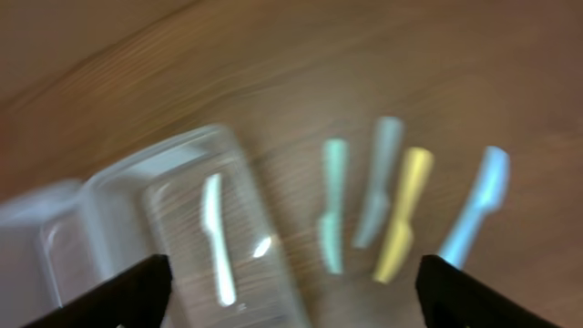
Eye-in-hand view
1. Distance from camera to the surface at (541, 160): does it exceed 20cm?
yes
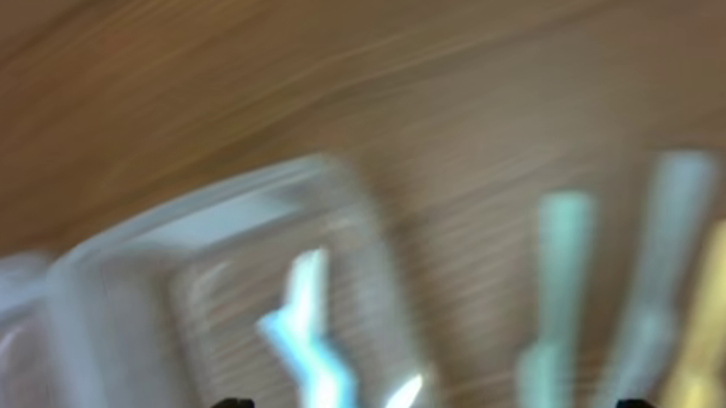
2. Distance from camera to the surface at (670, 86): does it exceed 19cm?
yes
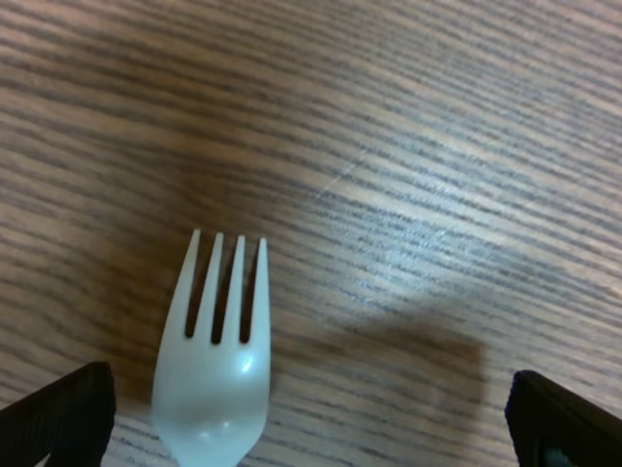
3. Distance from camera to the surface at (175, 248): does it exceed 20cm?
no
